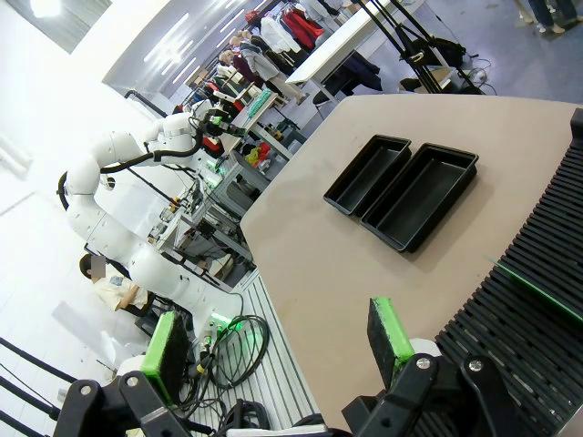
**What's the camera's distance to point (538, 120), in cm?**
39.4 centimeters

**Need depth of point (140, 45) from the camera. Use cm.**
355.1 centimeters

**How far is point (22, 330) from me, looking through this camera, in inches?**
81.3 inches

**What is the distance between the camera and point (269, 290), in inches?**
28.4 inches

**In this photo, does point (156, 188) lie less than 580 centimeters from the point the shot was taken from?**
yes

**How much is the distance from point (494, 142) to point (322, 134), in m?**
0.656 meters

